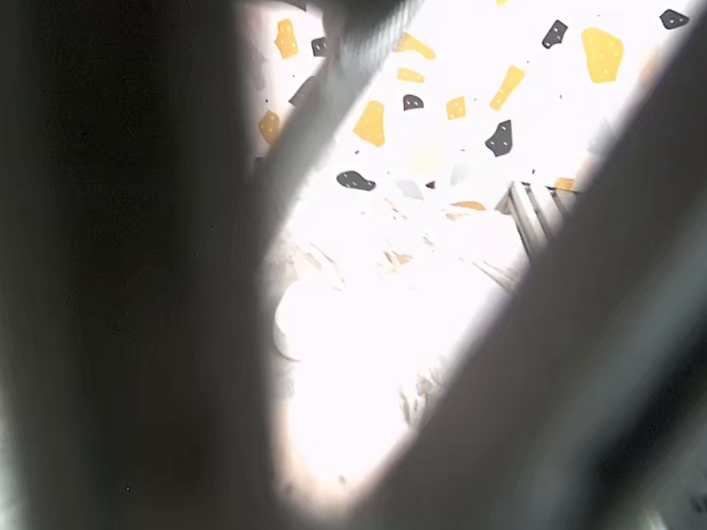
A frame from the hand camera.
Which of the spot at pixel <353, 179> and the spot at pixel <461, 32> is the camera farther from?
the spot at pixel <353, 179>

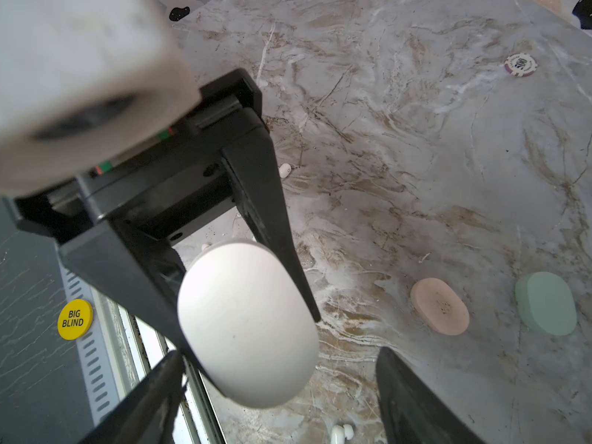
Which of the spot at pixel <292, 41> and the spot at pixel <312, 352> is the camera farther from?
the spot at pixel <292, 41>

